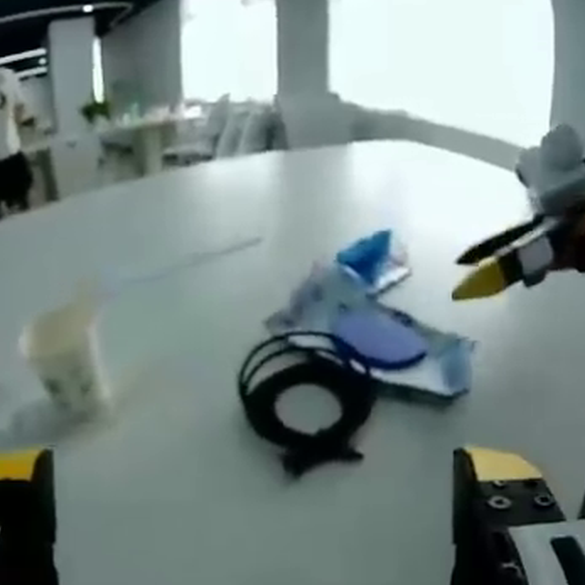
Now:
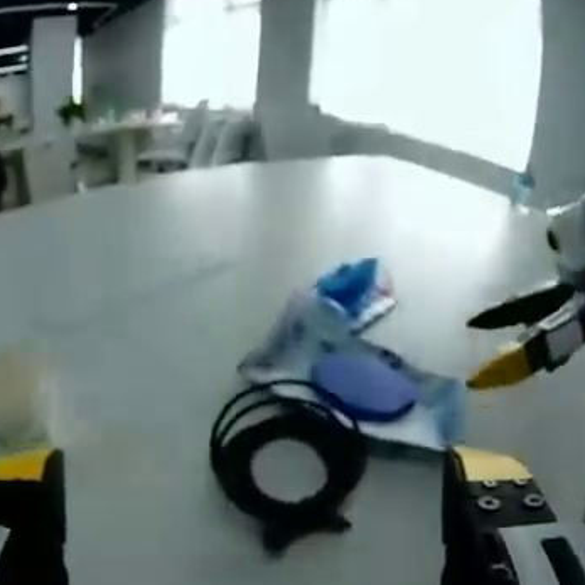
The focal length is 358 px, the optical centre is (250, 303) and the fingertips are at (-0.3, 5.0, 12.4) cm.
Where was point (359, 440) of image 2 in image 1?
[371, 384]
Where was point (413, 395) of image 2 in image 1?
[423, 348]
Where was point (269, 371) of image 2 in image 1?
[291, 327]
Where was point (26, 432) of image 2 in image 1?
[76, 379]
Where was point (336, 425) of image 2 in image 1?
[350, 371]
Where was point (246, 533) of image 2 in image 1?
[269, 458]
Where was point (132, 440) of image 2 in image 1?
[169, 384]
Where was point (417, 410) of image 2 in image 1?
[426, 361]
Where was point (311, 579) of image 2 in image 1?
[326, 500]
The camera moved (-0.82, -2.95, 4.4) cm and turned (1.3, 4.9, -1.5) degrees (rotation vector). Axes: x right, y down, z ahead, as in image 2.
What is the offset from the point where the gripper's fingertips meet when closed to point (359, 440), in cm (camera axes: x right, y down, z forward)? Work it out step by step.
Match in image 1: (371, 384)
Lens distortion: too large to triangulate
Depth ≈ 25.3 cm
Right of the camera ≈ 8.5 cm
Down from the camera ≈ 10.6 cm
Offset = (right, down, depth) − fingertips = (8.5, 10.6, 25.3) − (-0.3, 5.0, 12.4) = (8.8, 5.6, 12.9) cm
If I closed now, would that point be between the fingertips? no
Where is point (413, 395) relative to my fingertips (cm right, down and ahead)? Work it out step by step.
Match in image 1: (423, 348)
Lens distortion: too large to triangulate
Depth ≈ 30.7 cm
Right of the camera ≈ 15.5 cm
Down from the camera ≈ 8.7 cm
Offset = (right, down, depth) − fingertips = (15.5, 8.7, 30.7) − (-0.3, 5.0, 12.4) = (15.8, 3.7, 18.3) cm
If I closed now, would that point be between the fingertips? no
